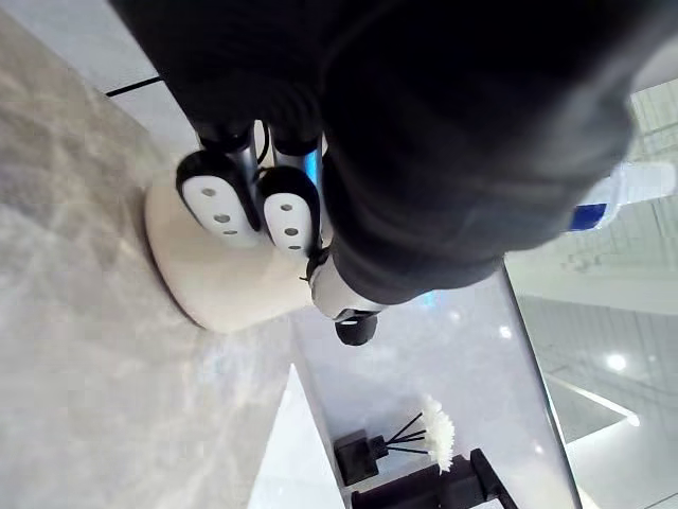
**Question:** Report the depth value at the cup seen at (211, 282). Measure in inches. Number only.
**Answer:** 5.4

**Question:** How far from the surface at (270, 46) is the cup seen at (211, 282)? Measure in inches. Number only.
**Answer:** 3.9

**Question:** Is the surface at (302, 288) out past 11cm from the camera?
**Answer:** Yep

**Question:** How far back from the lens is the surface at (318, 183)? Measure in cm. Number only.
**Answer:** 10.8

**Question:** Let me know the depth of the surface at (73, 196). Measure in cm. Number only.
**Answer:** 9.8

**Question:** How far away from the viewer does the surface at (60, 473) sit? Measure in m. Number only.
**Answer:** 0.067

